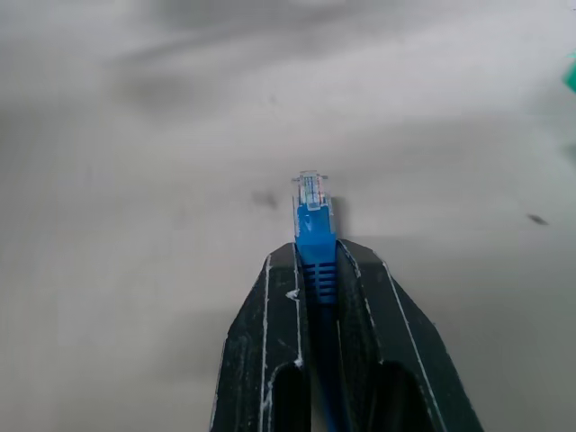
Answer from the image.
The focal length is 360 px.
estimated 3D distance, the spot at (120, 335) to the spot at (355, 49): 14.1 centimetres
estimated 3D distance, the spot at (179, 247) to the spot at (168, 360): 3.3 centimetres
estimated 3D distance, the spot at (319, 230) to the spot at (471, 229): 4.6 centimetres
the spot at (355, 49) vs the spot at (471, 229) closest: the spot at (471, 229)
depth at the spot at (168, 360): 9.1 centimetres
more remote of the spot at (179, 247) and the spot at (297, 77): the spot at (297, 77)
